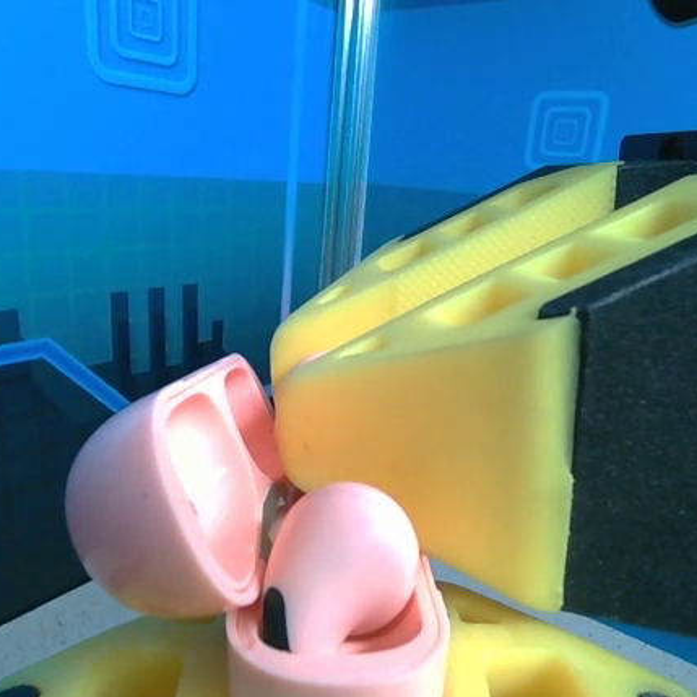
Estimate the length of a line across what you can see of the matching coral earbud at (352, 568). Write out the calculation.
Actual size: about 1.5 cm
Edges: (265, 568), (416, 568)
Apparent size = 416 - 265 = 151 px
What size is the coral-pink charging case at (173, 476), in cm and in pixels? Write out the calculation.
Actual size: about 2.3 cm
Edges: (137, 403), (238, 606)
Apparent size = sqrt((238 - 137)^2 + (606 - 403)^2) = 227 px
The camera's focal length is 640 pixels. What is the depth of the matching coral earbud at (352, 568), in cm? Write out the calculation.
Depth = focal length * actual size / apparent size = 640 * 1.5 / 151 = 6.4 cm
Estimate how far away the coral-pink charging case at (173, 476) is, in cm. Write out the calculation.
Depth = focal length * actual size / apparent size = 640 * 2.3 / 227 = 6.5 cm
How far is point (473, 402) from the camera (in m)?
0.066
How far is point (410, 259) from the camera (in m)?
0.111
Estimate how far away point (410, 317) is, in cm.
8.0
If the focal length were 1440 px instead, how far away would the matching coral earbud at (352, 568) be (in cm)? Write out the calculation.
Depth = focal length * actual size / apparent size = 1440 * 1.5 / 151 = 14.3 cm
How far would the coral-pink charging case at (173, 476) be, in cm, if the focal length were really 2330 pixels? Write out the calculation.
Depth = focal length * actual size / apparent size = 2330 * 2.3 / 227 = 23.6 cm
